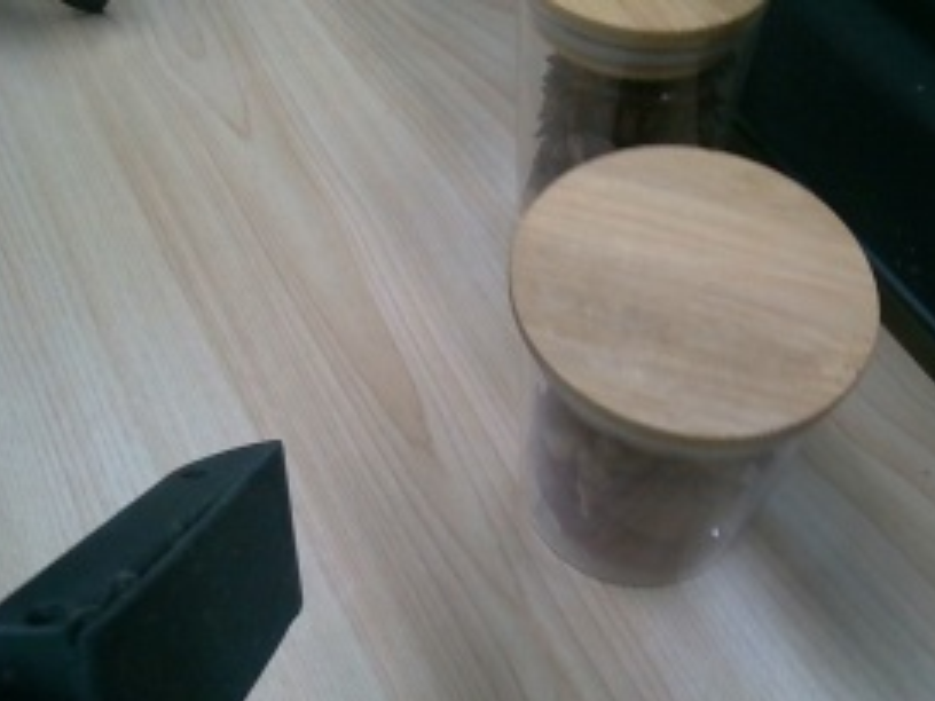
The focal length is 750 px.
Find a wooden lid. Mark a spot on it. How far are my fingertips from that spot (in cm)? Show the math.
Where the fingertips would meet: pixel (632, 455), depth ~ 11.2 cm
Wooden lid: pixel (692, 286), depth ~ 13.4 cm
Ahead = object depth - fingertip depth = 13.4 - 11.2 = 2.2 cm
Right of the fingertips ~ 1.3 cm
Down from the fingertips ~ -2.9 cm
Straight-line distance = sqrt(ahead**2 + right**2 + down**2) = sqrt(2.2**2 + 1.3**2 + (-2.9)**2) = 3.9 cm
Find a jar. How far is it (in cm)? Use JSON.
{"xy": [630, 67], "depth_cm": 17.7}
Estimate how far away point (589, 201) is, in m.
0.14
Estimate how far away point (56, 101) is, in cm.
26.5
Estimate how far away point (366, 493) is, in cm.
20.1
